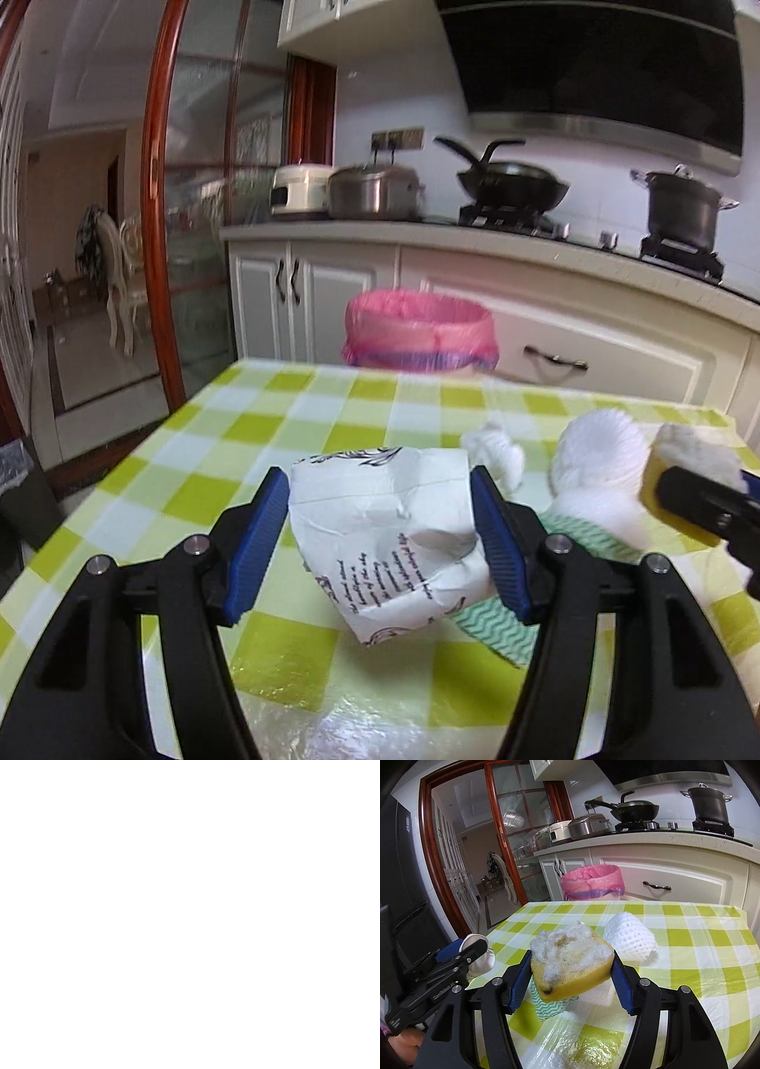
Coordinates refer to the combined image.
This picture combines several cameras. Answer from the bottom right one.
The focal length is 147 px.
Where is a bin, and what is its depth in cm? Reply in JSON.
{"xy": [591, 883], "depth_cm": 48.1}
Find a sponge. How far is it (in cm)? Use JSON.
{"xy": [570, 962], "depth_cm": 10.1}
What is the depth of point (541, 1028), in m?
0.17
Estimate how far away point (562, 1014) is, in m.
0.18
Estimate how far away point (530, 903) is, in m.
0.63
